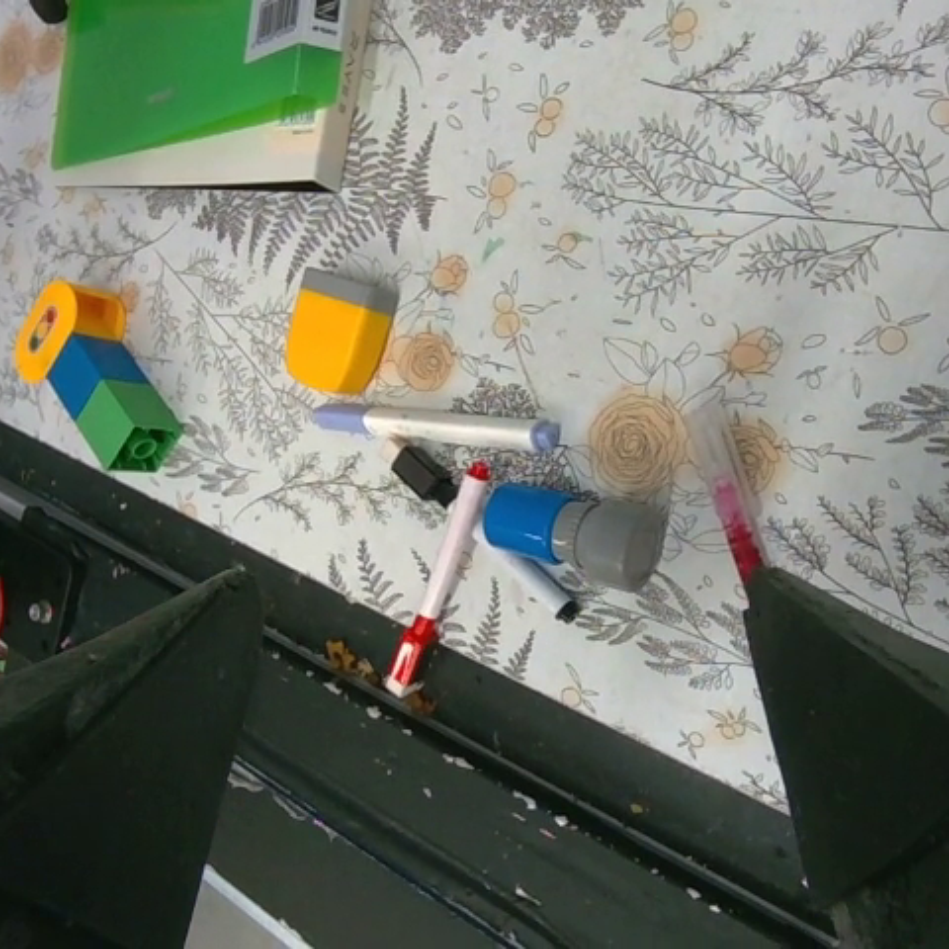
(1) Give me the fingertip distance to the floral cloth at [920, 226].
Solution: 22.2 centimetres.
(2) How far is the blue cap at [339, 416] laterally from where the fingertips are?
Solution: Left: 7.6 centimetres.
(3) Along the approach vector, what's the offset from the TCP to the blue cap at [339, 416]?
Solution: 19.4 centimetres.
